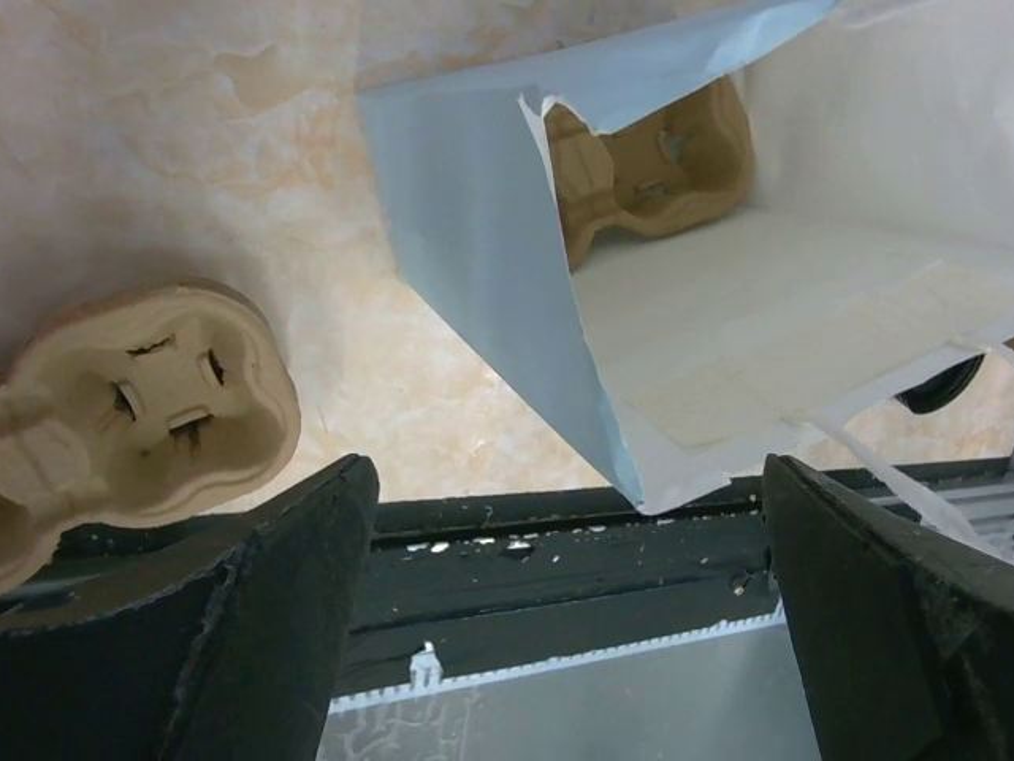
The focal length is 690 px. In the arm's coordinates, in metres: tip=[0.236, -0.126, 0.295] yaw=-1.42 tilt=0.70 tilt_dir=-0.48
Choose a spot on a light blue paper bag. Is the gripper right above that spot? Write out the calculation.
Light blue paper bag: at (487, 302)
Where the gripper would land: (347, 273)
Error right in the image ~ 0.020 m
Error up in the image ~ 0.015 m (measured parallel to the ground, though from here the point appears below the landing spot)
Image right, in the arm's axes = (cos(yaw), sin(yaw)) = (cos(-1.42), sin(-1.42)) = (0.150, -0.989)
Image up, in the arm's axes = (-sin(yaw), cos(yaw)) = (0.989, 0.150)
Move = error right * image right + error up * image up = 0.020 * (0.150, -0.989) + 0.015 * (0.989, 0.150) = (0.018, -0.018) m
Goal = tip + move = (0.236, -0.126) + (0.018, -0.018) = (0.254, -0.144) m
Length of the move = sqrt(0.018**2 + (-0.018)**2) = 0.025 m
Lined up (within 0.02 m)? 0.025 >= 0.02, so no
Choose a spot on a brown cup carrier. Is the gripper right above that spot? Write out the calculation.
Brown cup carrier: at (653, 151)
Where the gripper would land: (347, 273)
Error right in the image ~ 0.188 m
Error up in the image ~ 0.066 m
Image right, in the arm's axes = (cos(yaw), sin(yaw)) = (cos(-1.42), sin(-1.42)) = (0.150, -0.989)
Image up, in the arm's axes = (-sin(yaw), cos(yaw)) = (0.989, 0.150)
Move = error right * image right + error up * image up = 0.188 * (0.150, -0.989) + 0.066 * (0.989, 0.150) = (0.093, -0.176) m
Goal = tip + move = (0.236, -0.126) + (0.093, -0.176) = (0.329, -0.302) m
Length of the move = sqrt(0.093**2 + (-0.176)**2) = 0.199 m
Lined up (within 0.02 m)? 0.199 >= 0.02, so no
